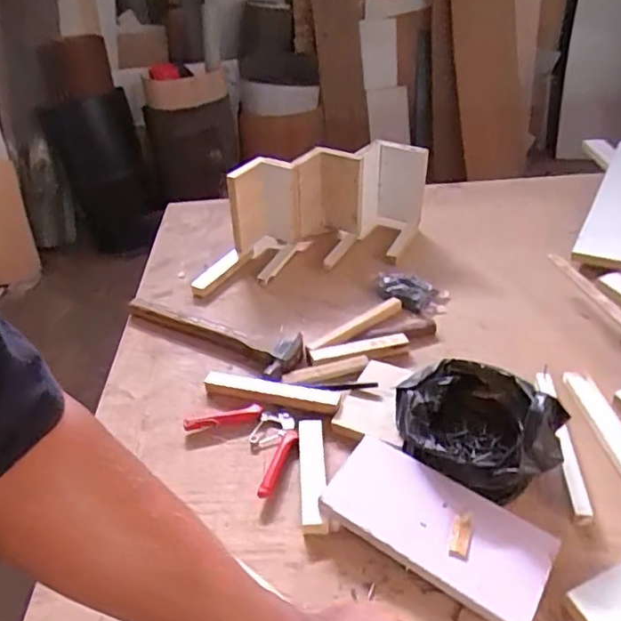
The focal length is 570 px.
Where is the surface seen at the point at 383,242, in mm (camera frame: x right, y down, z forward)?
(131, -122, 1020)

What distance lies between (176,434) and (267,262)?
0.371m

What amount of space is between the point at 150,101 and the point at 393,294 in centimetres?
169.6

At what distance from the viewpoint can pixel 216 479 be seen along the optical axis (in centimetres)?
65.3

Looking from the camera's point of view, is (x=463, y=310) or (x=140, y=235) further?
(x=140, y=235)

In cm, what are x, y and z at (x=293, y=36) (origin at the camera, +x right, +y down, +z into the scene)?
(-6.9, -108.8, 223.7)

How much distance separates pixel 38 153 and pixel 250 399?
1.912 metres

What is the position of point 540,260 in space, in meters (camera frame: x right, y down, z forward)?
(0.363, -0.079, 0.900)

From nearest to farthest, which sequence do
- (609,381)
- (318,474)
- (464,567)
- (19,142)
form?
(464,567) < (318,474) < (609,381) < (19,142)

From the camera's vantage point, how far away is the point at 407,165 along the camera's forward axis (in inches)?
39.24

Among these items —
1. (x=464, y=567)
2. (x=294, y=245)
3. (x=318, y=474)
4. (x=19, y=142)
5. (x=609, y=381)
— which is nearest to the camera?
(x=464, y=567)

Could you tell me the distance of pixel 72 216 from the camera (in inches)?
91.13

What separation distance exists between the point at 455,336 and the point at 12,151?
198.7 cm

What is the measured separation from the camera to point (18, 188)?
82.27 inches

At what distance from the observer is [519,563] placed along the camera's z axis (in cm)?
53.2

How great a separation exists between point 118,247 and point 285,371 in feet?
5.541

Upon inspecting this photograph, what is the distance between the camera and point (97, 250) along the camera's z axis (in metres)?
2.256

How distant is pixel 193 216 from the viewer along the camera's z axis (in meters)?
1.163

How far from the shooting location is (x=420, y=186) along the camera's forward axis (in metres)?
1.027

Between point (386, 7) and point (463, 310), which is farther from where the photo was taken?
point (386, 7)

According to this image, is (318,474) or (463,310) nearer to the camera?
(318,474)

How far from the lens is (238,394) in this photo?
74.5cm

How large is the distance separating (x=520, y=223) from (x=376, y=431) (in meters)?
0.499
